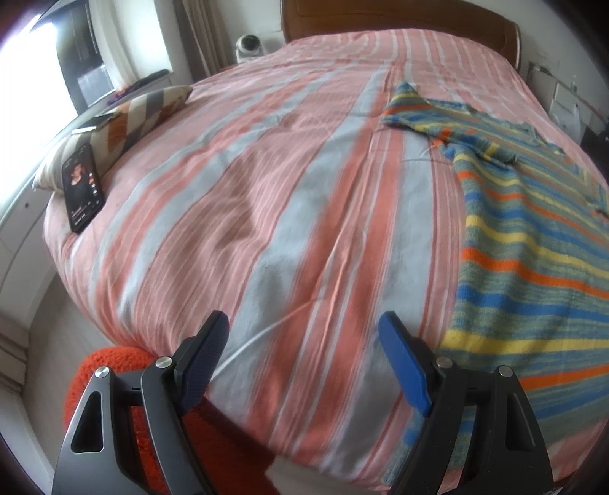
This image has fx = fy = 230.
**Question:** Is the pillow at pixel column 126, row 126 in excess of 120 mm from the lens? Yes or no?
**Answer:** Yes.

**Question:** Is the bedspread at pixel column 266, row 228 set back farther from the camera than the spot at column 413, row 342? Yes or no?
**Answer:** Yes.

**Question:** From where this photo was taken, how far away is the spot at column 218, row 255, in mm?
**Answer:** Somewhere near 149 mm.

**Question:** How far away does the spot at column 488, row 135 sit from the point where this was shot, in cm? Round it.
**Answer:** About 23 cm.

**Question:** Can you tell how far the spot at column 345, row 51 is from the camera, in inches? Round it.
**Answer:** Somewhere near 32 in.

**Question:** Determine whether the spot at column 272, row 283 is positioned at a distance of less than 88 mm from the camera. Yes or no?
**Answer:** No.

